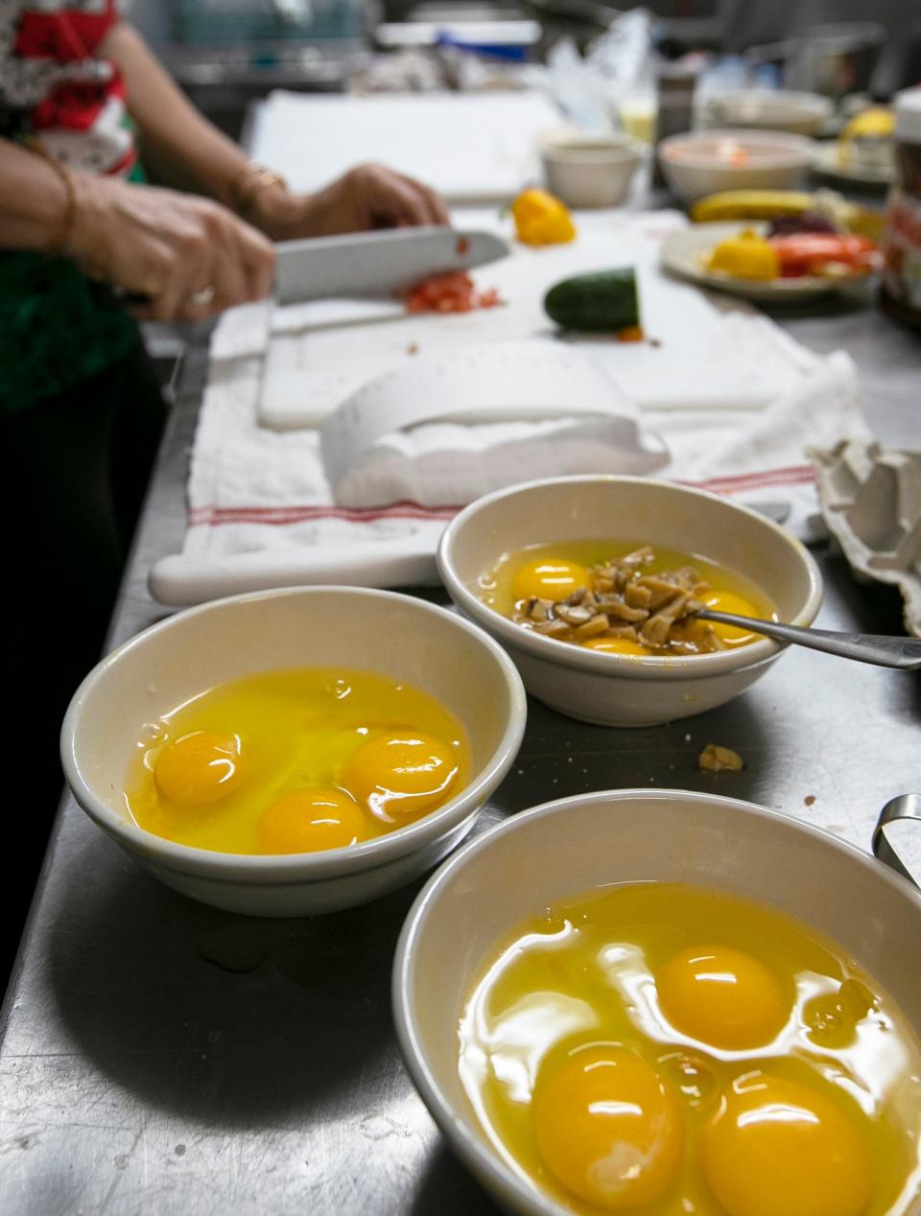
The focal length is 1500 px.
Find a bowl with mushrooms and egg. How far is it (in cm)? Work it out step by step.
Position in the image: (625, 594)
Edge pixels: (438, 564), (814, 616)
Size in pixels = √((814 − 438)² + (616 − 564)²) = 380 px
True size ≈ 15.1 cm
Depth = focal length × true size / size in pixels = 1500 × 15.1 / 380 = 59.6 cm
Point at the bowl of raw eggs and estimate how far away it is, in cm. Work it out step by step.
Position in the image: (295, 744)
Edge pixels: (64, 770), (525, 715)
Size in pixels = √((525 − 64)² + (770 − 715)²) = 464 px
True size ≈ 15.9 cm
Depth = focal length × true size / size in pixels = 1500 × 15.9 / 464 = 51.4 cm
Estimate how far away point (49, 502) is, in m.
0.84
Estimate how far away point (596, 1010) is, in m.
0.44
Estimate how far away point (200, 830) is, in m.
0.50
